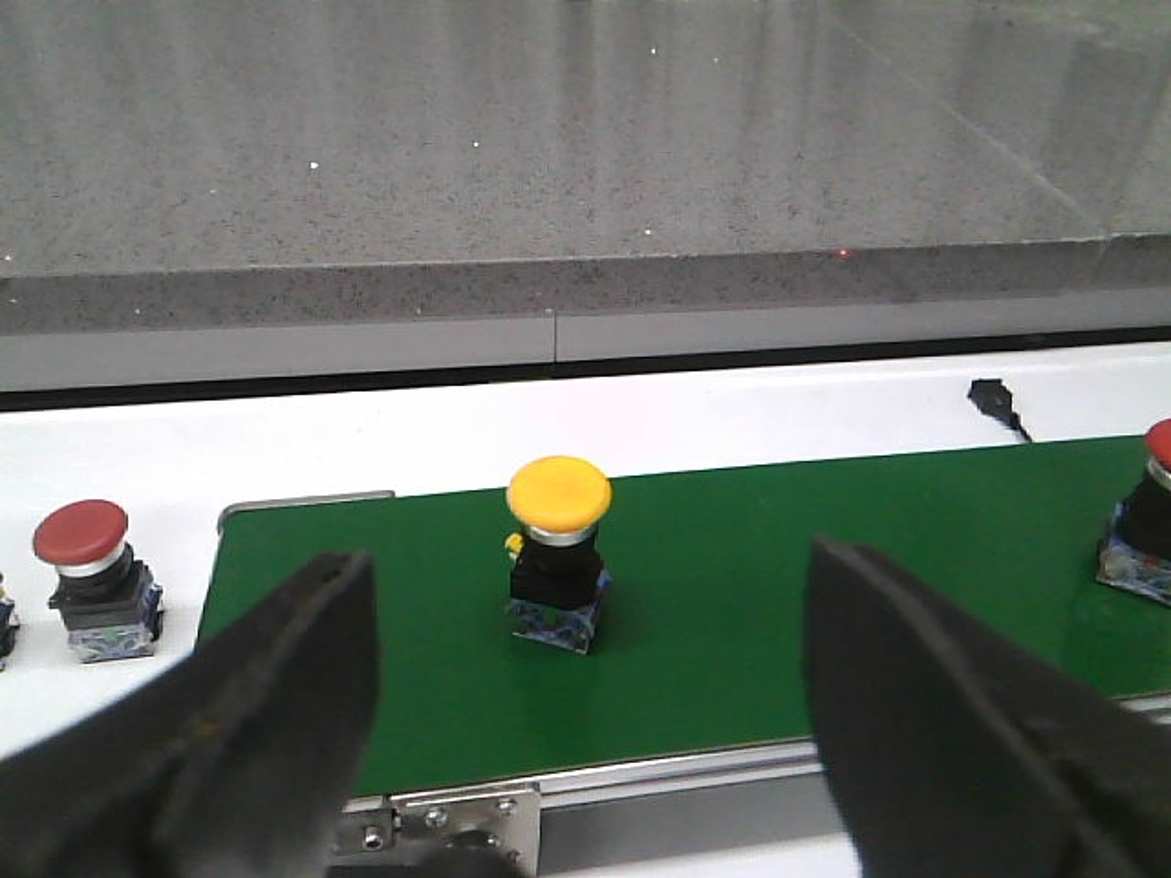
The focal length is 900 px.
As seen in the photo, which lies farther from the camera: the red button located at <83, 531> or the yellow button located at <558, 494>?
red button
Please compute the straight-line distance between the red button located at <83, 531> and the yellow button located at <558, 494>. (in inches) Round it. Just the number.
9
